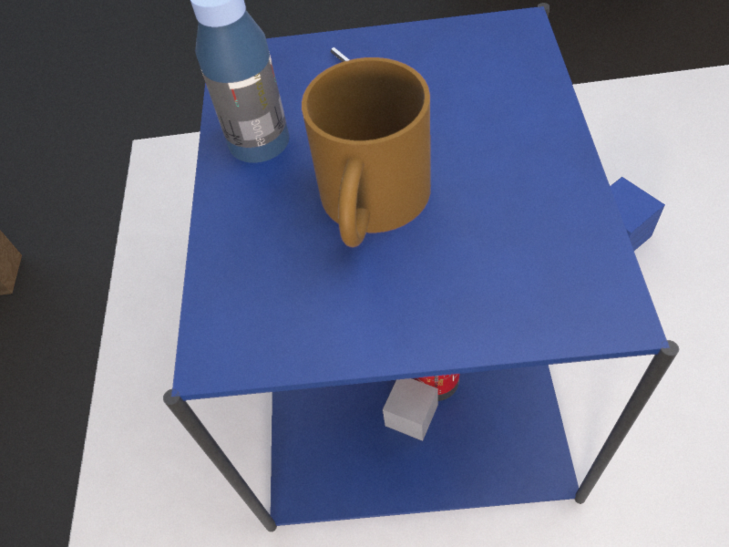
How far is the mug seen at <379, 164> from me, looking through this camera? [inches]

The depth is 15.0 inches.

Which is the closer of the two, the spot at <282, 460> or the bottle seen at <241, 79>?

Going with the bottle seen at <241, 79>.

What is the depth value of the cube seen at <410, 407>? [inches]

I'd estimate 24.1 inches.

